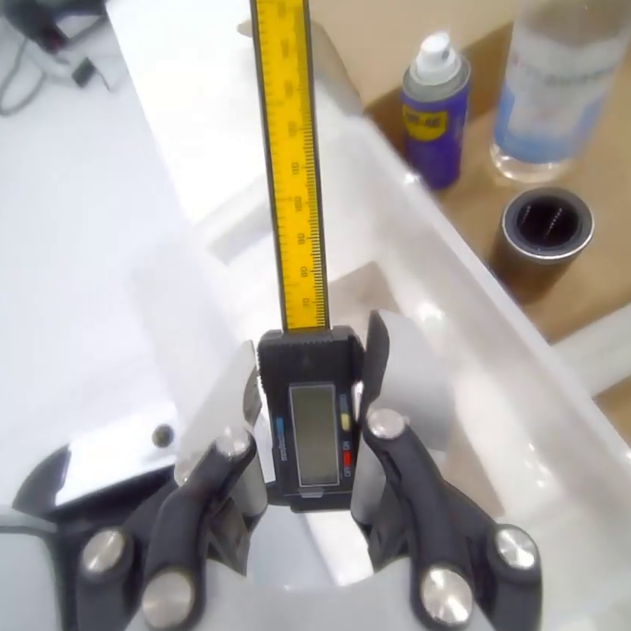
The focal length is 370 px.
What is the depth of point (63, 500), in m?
0.793
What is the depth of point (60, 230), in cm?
157.4
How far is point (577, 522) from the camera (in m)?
0.229
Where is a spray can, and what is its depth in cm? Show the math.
Location: (435, 115)
Opposite edges: (402, 107), (467, 114)
Size in pixels = √((467 − 402)² + (114 − 107)²) = 65 px
Actual size ≈ 4.4 cm
Depth = focal length × actual size / size in pixels = 370 × 4.4 / 65 = 25.0 cm
